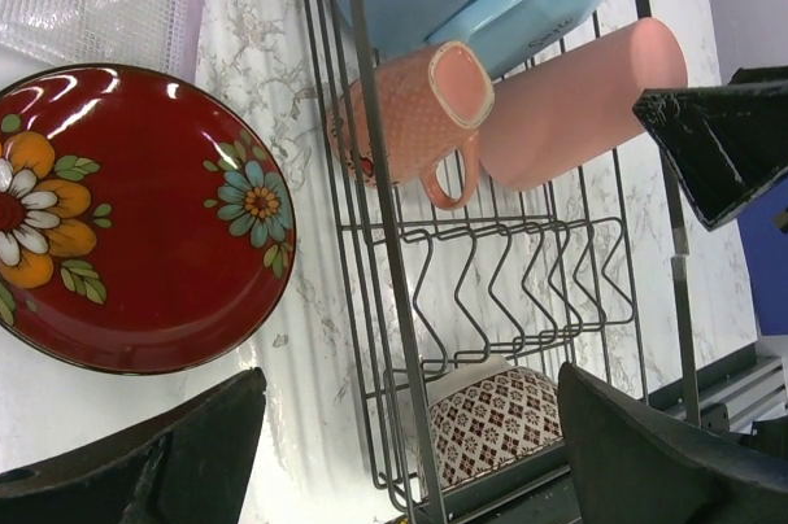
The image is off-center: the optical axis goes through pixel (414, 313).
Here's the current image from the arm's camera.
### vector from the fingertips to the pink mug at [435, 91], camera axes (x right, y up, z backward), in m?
(0.012, 0.129, -0.103)

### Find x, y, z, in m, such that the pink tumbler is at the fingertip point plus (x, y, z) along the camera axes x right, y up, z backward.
(0.097, 0.148, -0.180)

